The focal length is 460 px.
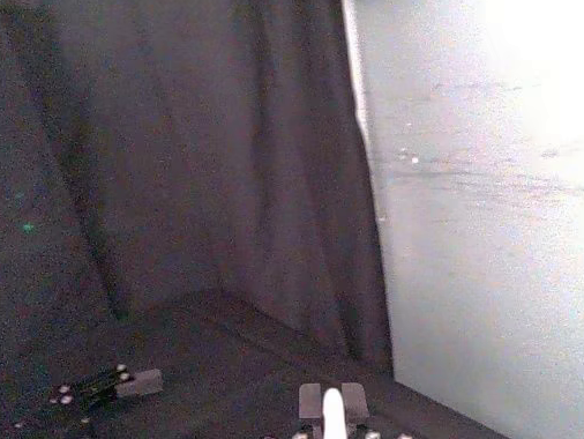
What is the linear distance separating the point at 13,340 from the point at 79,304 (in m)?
0.103

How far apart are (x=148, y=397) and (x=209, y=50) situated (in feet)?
1.728

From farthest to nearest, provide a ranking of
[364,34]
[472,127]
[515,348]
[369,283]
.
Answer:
[369,283] → [364,34] → [515,348] → [472,127]

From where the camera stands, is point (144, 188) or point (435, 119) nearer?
point (435, 119)

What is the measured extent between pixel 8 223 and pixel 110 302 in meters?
0.200

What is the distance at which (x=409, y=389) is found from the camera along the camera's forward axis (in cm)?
47.2

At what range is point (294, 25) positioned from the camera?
76.0 cm

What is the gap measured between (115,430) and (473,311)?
1.852 feet

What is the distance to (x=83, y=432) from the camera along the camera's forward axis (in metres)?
0.312

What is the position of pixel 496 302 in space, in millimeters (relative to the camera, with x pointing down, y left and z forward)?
(131, -325, 710)

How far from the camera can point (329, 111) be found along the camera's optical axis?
0.791m

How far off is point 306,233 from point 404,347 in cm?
30.8

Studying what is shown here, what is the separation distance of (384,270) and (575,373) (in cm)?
35.8

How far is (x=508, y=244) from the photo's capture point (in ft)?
2.194

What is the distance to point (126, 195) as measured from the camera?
74.7cm

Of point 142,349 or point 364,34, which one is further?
point 364,34

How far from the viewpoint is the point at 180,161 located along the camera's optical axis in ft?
2.538

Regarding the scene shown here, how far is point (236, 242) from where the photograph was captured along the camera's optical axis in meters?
0.838

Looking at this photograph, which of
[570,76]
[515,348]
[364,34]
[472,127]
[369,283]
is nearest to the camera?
[570,76]

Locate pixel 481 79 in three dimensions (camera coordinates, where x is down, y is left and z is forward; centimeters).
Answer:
(-19.6, -26.5, 63.0)

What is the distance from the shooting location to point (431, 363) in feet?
2.830

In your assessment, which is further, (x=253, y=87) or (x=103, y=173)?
(x=253, y=87)

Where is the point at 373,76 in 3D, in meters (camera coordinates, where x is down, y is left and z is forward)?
(-0.245, -0.140, 0.782)
